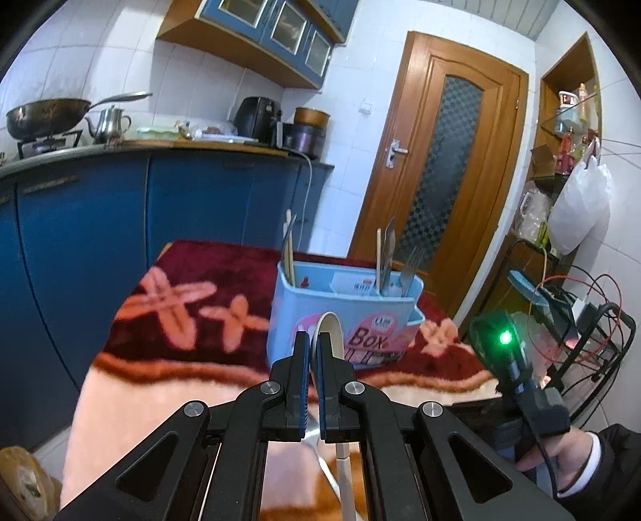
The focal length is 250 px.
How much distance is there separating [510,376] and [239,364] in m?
0.257

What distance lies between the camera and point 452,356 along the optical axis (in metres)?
0.341

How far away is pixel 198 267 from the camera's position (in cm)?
39.8

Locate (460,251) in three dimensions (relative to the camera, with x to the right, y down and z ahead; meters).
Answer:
(0.906, -0.145, 1.353)

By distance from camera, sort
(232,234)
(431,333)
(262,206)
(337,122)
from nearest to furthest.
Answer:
1. (431,333)
2. (232,234)
3. (262,206)
4. (337,122)

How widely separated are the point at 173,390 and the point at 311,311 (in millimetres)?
159

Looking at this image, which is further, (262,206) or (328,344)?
(262,206)

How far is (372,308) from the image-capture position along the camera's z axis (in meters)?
0.245

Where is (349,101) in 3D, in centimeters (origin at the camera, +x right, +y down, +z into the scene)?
(22.4, -113.0, 132.9)

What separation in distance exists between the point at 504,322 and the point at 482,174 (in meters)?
1.469

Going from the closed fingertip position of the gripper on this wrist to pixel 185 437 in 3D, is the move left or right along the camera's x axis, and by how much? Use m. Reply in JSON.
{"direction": "left", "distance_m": 0.037}

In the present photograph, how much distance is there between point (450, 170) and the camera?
121.1cm

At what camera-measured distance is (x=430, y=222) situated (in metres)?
1.369

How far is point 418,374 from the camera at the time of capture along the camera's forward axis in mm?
297

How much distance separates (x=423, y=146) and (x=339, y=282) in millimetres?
1322

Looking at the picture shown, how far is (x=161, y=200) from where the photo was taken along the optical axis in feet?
1.913

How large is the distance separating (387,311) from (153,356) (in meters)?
0.261

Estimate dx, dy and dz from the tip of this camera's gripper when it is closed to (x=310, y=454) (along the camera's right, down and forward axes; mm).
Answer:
(-4, 124, 46)

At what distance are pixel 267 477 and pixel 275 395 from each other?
0.146 metres

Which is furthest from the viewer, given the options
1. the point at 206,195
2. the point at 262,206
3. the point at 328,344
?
the point at 262,206

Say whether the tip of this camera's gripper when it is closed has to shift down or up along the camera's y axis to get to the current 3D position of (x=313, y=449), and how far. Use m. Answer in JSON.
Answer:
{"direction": "down", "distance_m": 0.122}

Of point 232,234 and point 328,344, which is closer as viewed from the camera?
point 328,344

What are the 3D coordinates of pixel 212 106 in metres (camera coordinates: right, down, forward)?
(-0.557, -0.909, 1.030)

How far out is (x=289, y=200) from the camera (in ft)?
4.162

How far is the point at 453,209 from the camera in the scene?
4.227 ft

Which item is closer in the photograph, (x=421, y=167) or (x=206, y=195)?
(x=206, y=195)

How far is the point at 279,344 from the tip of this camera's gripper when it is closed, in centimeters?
13.1
